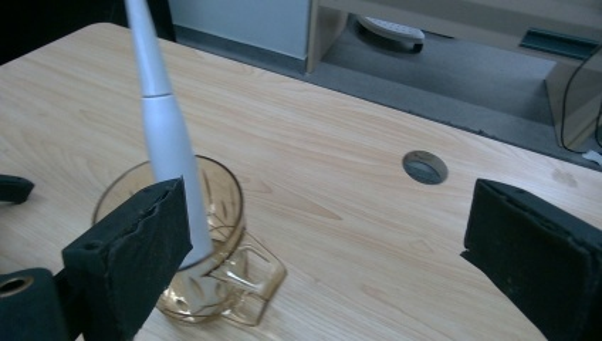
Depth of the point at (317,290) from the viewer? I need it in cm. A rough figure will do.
24 cm
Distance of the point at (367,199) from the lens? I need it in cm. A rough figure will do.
30 cm
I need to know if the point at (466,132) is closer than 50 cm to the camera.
Yep
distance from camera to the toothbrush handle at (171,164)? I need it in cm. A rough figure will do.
16 cm
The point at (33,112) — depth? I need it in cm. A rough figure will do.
35 cm
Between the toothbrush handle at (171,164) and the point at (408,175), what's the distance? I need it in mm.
243 mm
